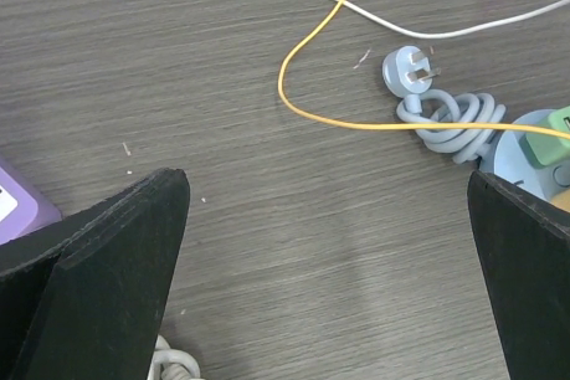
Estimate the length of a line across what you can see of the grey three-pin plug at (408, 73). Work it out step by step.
Real span ~ 3.7 cm
Edges: (389, 54), (425, 90)
Apparent span = sqrt((425 - 389)**2 + (90 - 54)**2) = 51 px
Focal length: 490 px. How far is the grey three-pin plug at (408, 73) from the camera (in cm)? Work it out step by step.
Distance from the camera = focal length * real span / apparent span = 490 * 3.7 / 51 = 35.5 cm
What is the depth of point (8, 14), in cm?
37.2
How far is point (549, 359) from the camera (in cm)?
9.6
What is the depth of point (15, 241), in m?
0.089
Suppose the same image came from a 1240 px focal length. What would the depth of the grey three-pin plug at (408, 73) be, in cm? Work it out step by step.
Distance from the camera = focal length * real span / apparent span = 1240 * 3.7 / 51 = 90.0 cm
